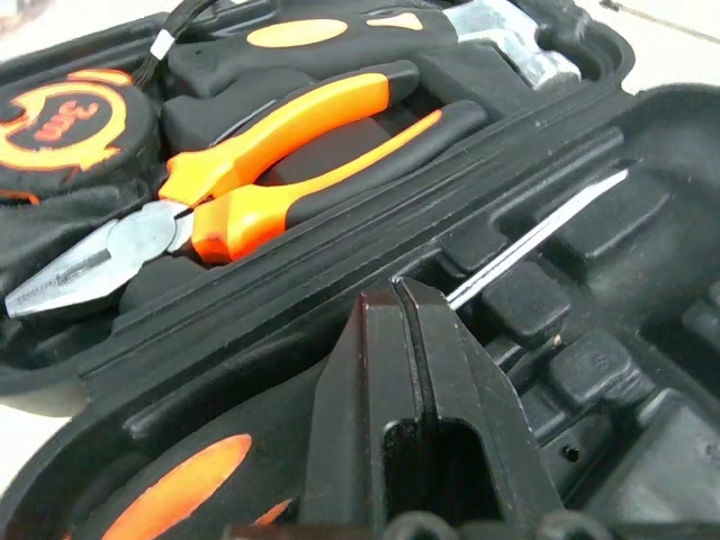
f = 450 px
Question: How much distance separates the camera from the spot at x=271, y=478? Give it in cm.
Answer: Approximately 7.8 cm

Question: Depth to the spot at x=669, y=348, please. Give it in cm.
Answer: Approximately 11.2 cm

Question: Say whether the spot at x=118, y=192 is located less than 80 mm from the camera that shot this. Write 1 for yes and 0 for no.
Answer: 0

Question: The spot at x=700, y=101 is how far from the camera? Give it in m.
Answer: Approximately 0.149 m

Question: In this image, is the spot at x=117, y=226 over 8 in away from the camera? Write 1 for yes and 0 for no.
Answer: 0

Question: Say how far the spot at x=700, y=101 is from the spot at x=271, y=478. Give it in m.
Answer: Approximately 0.177 m

